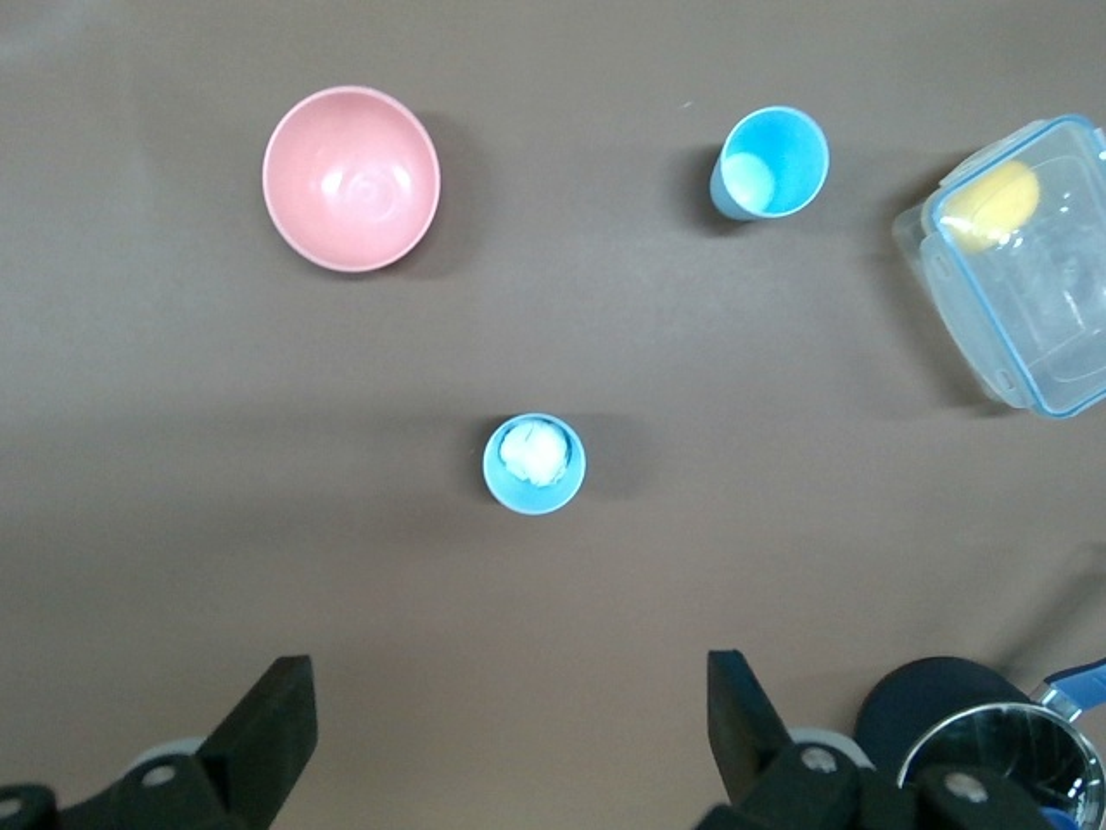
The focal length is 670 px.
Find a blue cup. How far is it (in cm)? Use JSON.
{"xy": [773, 159], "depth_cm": 53.2}
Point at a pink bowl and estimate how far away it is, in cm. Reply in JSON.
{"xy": [351, 177], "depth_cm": 53.9}
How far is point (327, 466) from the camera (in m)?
0.585
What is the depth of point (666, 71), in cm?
54.3
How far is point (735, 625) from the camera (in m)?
0.605
